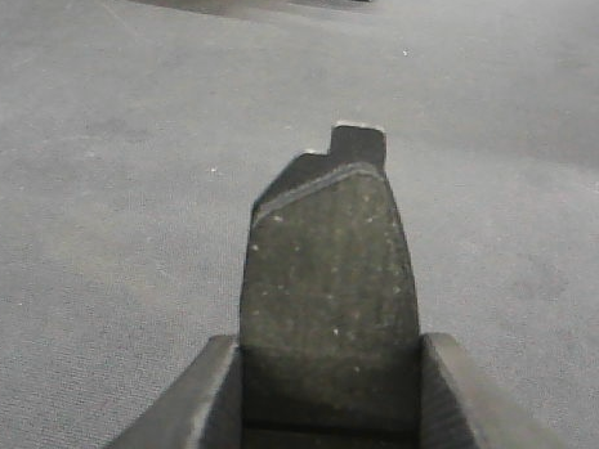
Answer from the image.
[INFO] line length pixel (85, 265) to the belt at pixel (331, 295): 0.420 m
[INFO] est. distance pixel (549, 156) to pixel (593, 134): 0.095 m
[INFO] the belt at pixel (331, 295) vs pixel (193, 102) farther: pixel (193, 102)
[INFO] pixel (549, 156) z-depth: 0.699 m
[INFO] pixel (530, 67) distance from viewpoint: 0.908 m
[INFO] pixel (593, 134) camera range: 0.750 m
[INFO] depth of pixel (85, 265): 0.507 m
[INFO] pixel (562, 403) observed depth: 0.425 m
